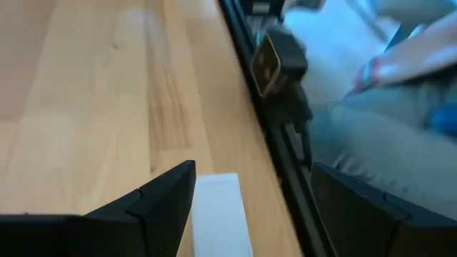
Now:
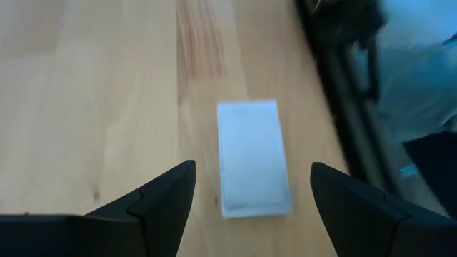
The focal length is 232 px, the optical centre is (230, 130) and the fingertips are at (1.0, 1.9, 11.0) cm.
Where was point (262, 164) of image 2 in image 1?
[229, 234]
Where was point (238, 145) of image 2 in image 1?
[208, 217]
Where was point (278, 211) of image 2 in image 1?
out of view
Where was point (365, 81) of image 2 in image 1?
[301, 152]
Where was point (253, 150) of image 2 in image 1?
[221, 221]
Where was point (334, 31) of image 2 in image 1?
[277, 113]
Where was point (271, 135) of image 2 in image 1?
[235, 206]
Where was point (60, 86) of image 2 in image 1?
[27, 156]
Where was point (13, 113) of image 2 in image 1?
out of view
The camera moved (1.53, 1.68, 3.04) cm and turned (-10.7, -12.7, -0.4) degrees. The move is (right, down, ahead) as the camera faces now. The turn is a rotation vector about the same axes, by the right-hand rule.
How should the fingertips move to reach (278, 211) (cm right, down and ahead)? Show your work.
Match in image 1: out of view, so can't triangulate
Depth ≈ 10.8 cm
Right of the camera = (x - centre x) * depth / focal length = (278 - 230) * 10.8 / 232 = 2.2 cm
Down from the camera = (y - centre y) * depth / focal length = (211 - 130) * 10.8 / 232 = 3.8 cm
From the fingertips = (right, down, depth) - fingertips = (2.2, 3.8, 10.8) - (1.0, 1.9, 11.0) = (1.2, 1.9, -0.2) cm
Would the fingertips close on that exact spot? maybe
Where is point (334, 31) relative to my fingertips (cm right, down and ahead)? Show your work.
Match in image 1: (277, 113)
Lens distortion: small
With the camera's turn undone = (277, 113) rotated by (10.7, 12.7, 0.4) degrees = (337, 66)
Parallax in y = 66 - 31 = 35 px
Pixels from centre = 66 - 130 = -64 px
Depth = (focal length * move down - pixels from centre * move ahead) / parallax = (232 * 1.68 - (-64) * 3.04) / 35 = (389.76 - (-194.56)) / 35 = 584.32 / 35 = 16.7 cm
Right of the camera = (x - centre x) * depth / focal length = (334 - 230) * 16.7 / 232 = 7.5 cm
Down from the camera = (y - centre y) * depth / focal length = (31 - 130) * 16.7 / 232 = -7.1 cm
From the fingertips = (right, down, depth) - fingertips = (7.5, -7.1, 16.7) - (1.0, 1.9, 11.0) = (6.5, -9.0, 5.7) cm
Would the fingertips close on that exact spot? no
